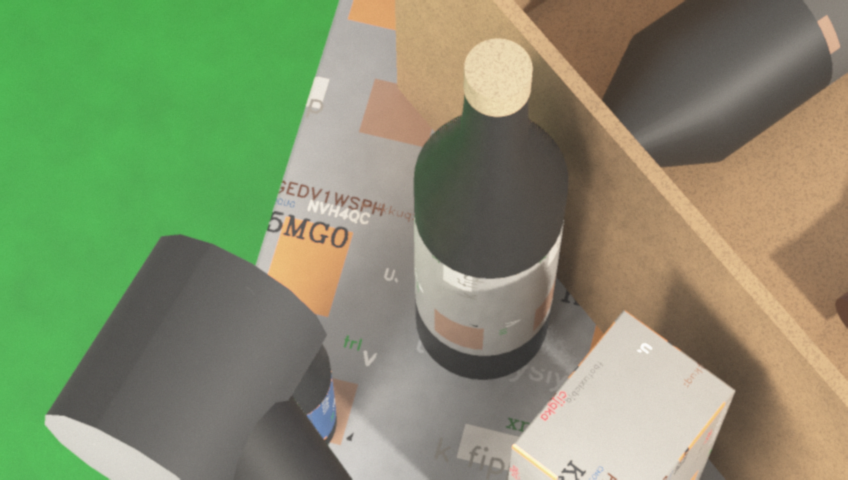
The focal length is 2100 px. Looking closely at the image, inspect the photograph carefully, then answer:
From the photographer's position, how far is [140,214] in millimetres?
2188

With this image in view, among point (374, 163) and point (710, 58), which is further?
point (374, 163)

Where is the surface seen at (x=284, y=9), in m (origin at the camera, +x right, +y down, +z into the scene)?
(-0.152, -0.251, 2.285)

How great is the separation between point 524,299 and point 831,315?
212 millimetres

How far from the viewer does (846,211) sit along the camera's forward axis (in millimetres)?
1220

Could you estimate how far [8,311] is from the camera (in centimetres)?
214.5

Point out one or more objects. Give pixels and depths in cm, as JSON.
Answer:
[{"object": "bottle", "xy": [725, 73], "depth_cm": 116.1}]

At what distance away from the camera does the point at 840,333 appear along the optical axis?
119.0 centimetres

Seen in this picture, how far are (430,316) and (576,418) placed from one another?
6.57 inches

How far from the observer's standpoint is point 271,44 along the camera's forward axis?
2268 millimetres

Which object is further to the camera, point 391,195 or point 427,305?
point 391,195

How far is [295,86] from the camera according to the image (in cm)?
224.8

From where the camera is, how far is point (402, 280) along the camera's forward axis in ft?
3.957

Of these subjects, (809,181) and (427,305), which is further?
(809,181)

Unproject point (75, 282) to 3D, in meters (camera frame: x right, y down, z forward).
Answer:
(-0.359, 0.044, 2.158)

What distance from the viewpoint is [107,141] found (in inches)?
87.48

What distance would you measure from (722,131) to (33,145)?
47.31 inches

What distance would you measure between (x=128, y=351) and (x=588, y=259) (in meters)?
0.437
